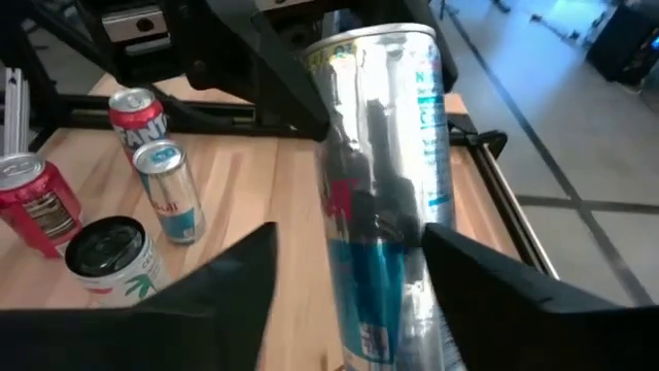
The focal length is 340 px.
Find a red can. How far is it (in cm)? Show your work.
Position in the image: (138, 119)
Opposite edges: (116, 131), (163, 109)
Size in the image = sqrt((163 - 116)**2 + (131 - 109)**2) = 52 px
Actual size ~ 6.6 cm
Distance from the camera = focal length * actual size / size in the image = 340 * 6.6 / 52 = 43.2 cm
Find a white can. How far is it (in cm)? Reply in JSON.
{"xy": [113, 259], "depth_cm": 24.5}
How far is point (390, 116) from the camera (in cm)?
10.8
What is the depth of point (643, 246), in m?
1.547
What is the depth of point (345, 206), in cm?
11.4
